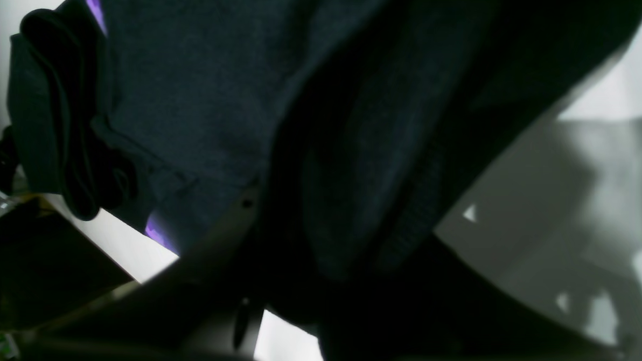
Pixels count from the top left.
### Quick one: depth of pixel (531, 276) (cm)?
Roughly 8.7 cm.

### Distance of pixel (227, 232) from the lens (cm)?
It's 7.4 cm away.

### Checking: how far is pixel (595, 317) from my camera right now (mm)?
Approximately 81 mm.

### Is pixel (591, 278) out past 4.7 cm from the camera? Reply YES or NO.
YES

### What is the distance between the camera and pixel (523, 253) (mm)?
Somewhere near 86 mm.

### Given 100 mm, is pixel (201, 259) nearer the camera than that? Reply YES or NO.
YES

